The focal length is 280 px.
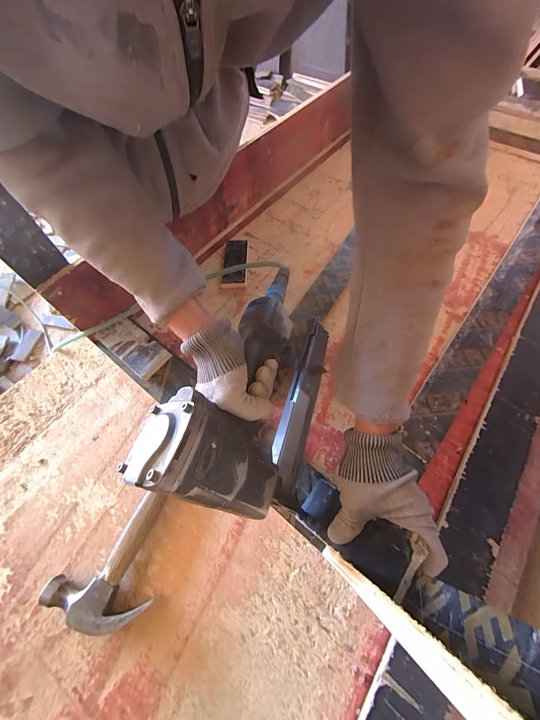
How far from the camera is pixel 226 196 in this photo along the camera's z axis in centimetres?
59.1

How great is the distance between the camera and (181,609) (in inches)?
13.95

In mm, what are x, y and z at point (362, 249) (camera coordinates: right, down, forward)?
(91, -109, 277)

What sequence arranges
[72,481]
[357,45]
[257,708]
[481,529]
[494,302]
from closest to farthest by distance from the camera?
[357,45] < [257,708] < [481,529] < [72,481] < [494,302]

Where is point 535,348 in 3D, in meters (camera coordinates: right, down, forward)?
(0.461, -0.019, 0.490)

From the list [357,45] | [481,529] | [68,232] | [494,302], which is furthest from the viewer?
[494,302]

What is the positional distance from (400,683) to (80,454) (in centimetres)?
50.4

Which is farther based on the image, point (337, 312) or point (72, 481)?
point (337, 312)

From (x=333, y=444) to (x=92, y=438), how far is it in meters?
0.388

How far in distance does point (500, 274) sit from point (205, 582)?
73.6cm

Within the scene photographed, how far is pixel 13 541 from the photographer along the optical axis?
0.389m

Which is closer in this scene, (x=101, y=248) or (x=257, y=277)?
(x=101, y=248)

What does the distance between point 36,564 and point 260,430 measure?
0.356 meters

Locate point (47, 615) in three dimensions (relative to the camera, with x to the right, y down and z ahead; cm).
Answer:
(-27.6, 31.8, 35.1)

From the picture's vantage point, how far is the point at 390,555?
272 millimetres

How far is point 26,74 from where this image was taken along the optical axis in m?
0.170

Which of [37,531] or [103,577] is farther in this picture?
[37,531]

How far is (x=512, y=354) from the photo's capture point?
1.616 ft

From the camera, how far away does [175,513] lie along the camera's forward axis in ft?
1.313

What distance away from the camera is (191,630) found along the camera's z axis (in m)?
0.345

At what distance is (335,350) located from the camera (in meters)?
0.524

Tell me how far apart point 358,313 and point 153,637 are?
0.453 meters

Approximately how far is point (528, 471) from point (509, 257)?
1.369 feet
